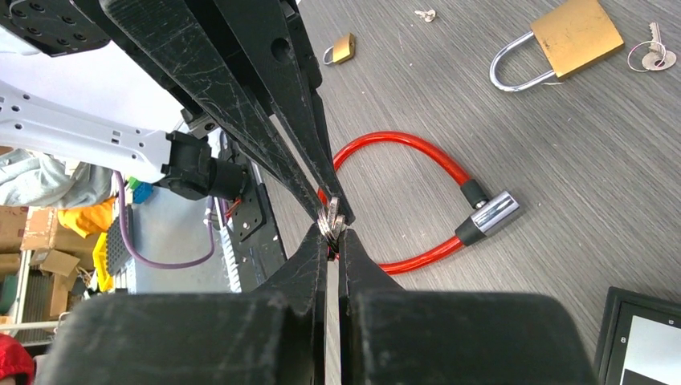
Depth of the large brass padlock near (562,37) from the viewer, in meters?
It's 0.303 meters away.
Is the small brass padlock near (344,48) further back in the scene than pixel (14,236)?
no
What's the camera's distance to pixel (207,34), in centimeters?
I'd say 12.7 centimeters.
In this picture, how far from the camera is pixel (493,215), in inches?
Somewhere near 12.0 inches.
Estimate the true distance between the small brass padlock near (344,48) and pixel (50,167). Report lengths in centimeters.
roughly 160.8 centimeters
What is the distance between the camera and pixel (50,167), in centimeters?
The depth is 148.2 centimeters.
